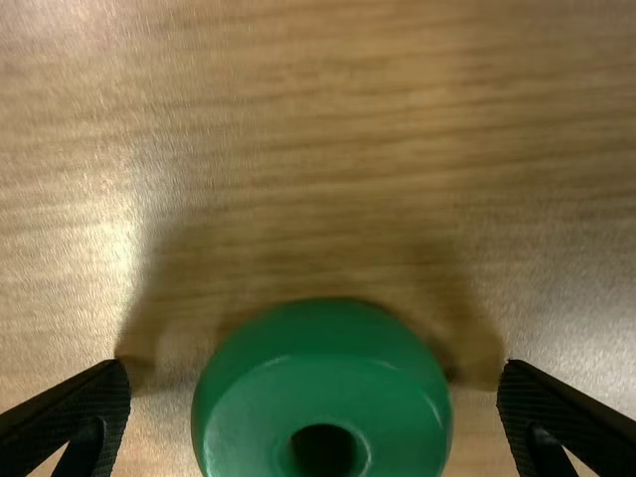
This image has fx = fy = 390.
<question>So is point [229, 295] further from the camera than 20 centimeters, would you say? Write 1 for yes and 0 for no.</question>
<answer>0</answer>
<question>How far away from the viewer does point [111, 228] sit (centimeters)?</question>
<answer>8.5 centimeters</answer>
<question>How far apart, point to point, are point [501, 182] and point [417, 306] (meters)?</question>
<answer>0.033 meters</answer>
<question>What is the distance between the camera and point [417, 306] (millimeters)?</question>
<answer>91 millimeters</answer>
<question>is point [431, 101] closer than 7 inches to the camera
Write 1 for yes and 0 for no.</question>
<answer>1</answer>
